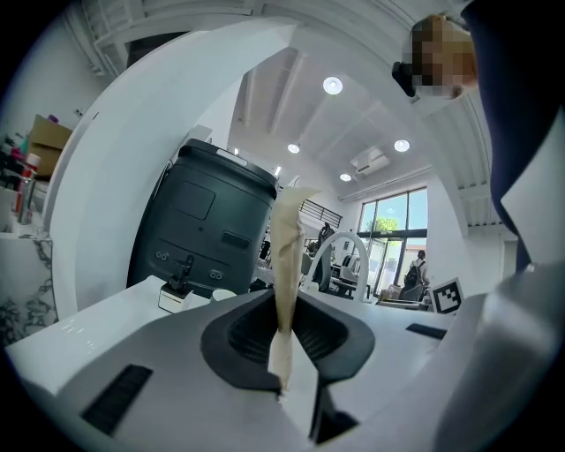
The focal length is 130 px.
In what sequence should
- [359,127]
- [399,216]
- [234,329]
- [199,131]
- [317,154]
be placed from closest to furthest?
1. [234,329]
2. [199,131]
3. [359,127]
4. [399,216]
5. [317,154]

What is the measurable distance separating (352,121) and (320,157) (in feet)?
7.486

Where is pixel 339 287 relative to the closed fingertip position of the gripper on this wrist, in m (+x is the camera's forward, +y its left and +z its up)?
(0.863, -0.447, -0.439)

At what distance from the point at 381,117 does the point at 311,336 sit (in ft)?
17.995

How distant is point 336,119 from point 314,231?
4.855 metres

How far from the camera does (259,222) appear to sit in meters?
0.591

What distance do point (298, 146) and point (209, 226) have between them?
6.212 meters

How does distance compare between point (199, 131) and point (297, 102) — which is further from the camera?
point (297, 102)

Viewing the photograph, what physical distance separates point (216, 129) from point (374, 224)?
256.67 inches

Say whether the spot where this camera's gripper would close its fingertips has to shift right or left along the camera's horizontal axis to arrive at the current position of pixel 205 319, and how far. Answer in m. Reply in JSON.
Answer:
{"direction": "left", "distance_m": 0.050}

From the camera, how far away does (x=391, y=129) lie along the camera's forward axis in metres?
3.063

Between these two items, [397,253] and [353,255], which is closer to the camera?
[397,253]

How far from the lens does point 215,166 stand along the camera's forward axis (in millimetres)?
491

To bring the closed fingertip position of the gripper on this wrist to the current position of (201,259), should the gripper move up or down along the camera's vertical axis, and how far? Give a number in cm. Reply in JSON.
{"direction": "down", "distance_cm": 7.8}

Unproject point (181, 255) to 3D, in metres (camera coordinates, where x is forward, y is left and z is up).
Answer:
(0.436, 0.390, -0.113)

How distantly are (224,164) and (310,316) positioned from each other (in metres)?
0.571

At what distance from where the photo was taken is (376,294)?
4154mm

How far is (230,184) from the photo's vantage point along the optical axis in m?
0.523

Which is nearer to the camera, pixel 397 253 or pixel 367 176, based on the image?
pixel 397 253

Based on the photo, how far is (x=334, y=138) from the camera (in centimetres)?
452.3

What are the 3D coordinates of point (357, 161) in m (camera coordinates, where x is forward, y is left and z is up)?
(4.850, -3.110, 2.741)

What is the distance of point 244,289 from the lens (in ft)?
1.813

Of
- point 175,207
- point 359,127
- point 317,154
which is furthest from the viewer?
point 317,154

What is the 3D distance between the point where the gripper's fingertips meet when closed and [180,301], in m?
0.321

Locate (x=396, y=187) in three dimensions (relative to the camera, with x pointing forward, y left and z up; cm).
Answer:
(428.0, -456.2, 155.5)

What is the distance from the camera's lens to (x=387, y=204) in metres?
4.964

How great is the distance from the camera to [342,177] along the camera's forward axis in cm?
575.2
